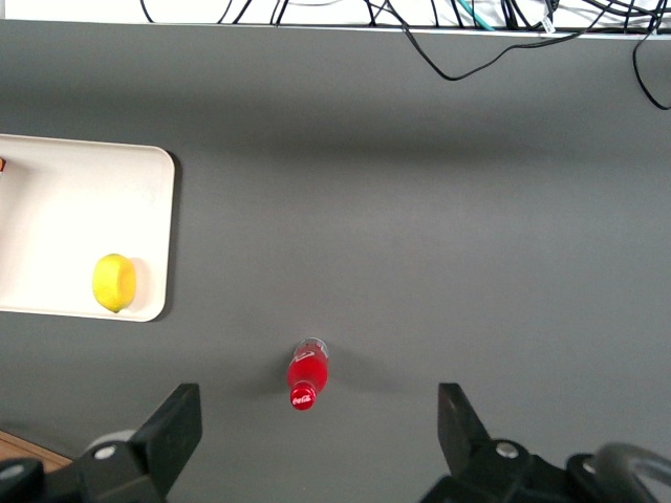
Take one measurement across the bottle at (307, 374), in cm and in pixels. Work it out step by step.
Actual size: about 5.0 cm
Edge pixels: (287, 374), (327, 374)
Size in pixels = 327 - 287 = 40 px
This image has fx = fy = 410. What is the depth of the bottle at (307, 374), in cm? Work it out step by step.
Depth = focal length * actual size / size in pixels = 410 * 5.0 / 40 = 51.2 cm
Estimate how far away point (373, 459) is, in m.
0.62
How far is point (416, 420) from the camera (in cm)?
62.0
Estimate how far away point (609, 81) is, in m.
0.63
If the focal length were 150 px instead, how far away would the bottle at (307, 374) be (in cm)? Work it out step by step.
Depth = focal length * actual size / size in pixels = 150 * 5.0 / 40 = 18.8 cm
